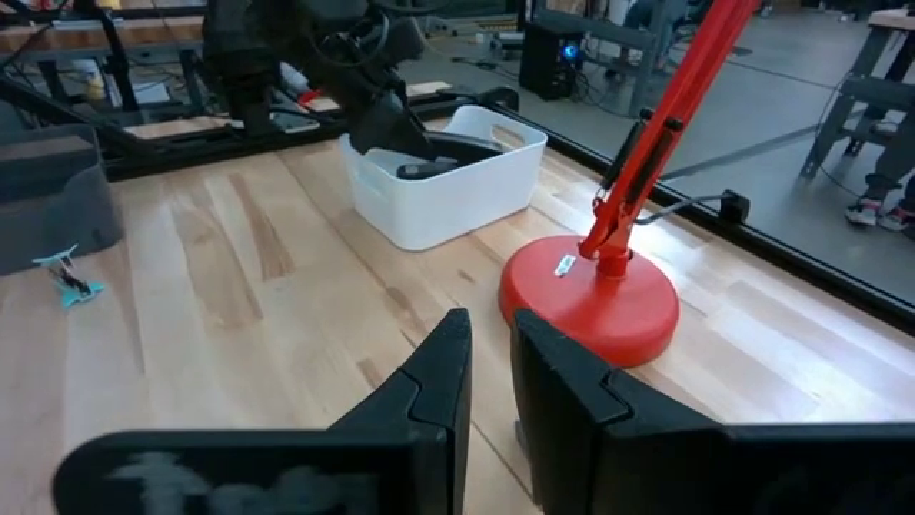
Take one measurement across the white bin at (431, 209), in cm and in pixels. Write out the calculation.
Physical size ≈ 20.6 cm
Edges: (353, 199), (542, 154)
Apparent size = √((542 − 353)² + (199 − 154)²) = 194 px
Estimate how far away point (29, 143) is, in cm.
47.8
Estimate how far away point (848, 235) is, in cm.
213.2
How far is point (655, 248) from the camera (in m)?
0.482
